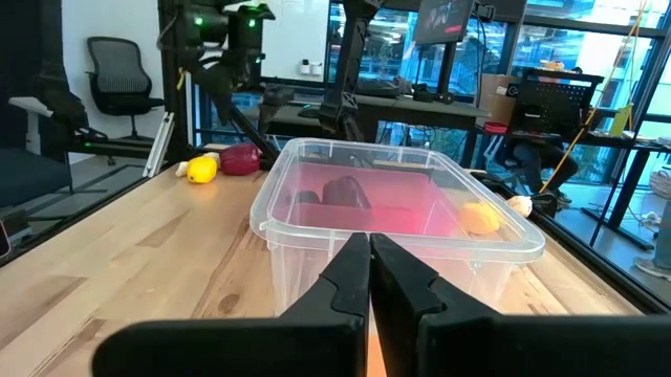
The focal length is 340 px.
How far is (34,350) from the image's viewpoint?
0.885 ft

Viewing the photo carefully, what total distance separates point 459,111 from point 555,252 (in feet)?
2.140

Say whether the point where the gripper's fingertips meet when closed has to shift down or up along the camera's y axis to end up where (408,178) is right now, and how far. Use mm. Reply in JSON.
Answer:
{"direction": "up", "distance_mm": 32}

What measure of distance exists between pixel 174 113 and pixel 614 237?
11.204 feet

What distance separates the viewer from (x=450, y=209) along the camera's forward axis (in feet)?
1.126

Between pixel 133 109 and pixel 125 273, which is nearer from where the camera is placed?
pixel 125 273

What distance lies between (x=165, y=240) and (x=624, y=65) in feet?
15.095

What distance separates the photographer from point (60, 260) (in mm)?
379

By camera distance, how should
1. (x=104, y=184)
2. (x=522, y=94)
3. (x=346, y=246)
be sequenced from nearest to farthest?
(x=346, y=246) < (x=522, y=94) < (x=104, y=184)

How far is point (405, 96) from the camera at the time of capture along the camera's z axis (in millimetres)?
1211

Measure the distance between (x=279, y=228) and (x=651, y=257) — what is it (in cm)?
338.4

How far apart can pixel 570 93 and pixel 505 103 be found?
0.397 m

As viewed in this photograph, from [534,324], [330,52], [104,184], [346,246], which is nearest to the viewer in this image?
[534,324]

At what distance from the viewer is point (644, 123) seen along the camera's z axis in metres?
3.539

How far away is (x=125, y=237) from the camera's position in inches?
17.25

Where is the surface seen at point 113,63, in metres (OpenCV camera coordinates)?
(-2.098, -1.156, 3.080)

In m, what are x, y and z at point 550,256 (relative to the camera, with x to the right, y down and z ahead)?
(0.318, 0.102, 0.513)

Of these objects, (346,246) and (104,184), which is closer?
(346,246)

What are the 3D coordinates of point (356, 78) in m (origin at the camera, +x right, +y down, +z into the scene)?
(0.032, -0.239, 0.729)

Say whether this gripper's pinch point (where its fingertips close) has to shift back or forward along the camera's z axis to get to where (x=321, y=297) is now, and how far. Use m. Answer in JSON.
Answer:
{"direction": "back", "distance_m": 0.045}

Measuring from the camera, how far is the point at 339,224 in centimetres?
44.2

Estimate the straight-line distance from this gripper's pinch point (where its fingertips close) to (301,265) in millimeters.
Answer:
99

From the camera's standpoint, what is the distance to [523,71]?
2.215 metres

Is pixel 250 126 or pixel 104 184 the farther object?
pixel 104 184

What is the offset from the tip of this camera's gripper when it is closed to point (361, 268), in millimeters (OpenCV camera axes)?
(-6, 0, -31)

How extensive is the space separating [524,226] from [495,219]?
0.032m

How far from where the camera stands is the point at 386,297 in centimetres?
8.1
